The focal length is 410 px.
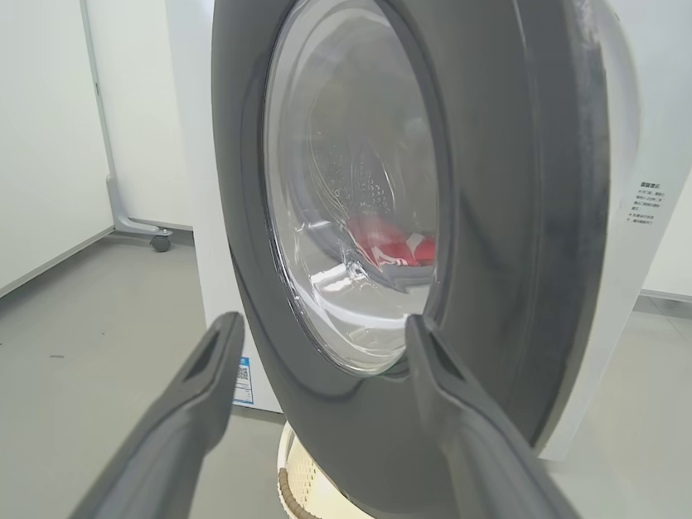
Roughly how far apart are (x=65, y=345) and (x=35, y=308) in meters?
0.217

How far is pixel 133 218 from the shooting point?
1362 millimetres

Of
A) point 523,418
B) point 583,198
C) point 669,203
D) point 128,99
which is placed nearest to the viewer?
point 583,198

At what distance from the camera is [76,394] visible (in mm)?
711

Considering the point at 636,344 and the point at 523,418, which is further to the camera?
the point at 636,344

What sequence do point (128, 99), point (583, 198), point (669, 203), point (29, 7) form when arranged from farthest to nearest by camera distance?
point (128, 99), point (29, 7), point (669, 203), point (583, 198)

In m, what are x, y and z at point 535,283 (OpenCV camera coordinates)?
(0.059, 0.008, 0.128)

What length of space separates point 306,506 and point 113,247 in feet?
3.727

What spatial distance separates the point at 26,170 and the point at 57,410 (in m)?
0.620

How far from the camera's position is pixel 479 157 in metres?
0.134

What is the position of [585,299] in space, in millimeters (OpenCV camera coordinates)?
(72, 12, 122)

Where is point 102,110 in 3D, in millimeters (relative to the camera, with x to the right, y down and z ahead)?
(-727, -445, 1196)

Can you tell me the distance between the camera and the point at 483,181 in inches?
5.27

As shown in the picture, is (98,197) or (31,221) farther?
(98,197)

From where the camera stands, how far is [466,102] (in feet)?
0.442

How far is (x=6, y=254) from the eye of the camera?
909 millimetres

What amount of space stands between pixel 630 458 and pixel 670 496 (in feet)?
0.245

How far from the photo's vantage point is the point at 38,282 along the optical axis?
1.082m

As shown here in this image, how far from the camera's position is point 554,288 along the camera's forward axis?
125 millimetres

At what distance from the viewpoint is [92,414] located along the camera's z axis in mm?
670

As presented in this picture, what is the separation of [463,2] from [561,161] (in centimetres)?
5.7

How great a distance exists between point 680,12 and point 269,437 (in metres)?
0.733

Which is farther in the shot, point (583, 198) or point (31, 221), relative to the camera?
point (31, 221)
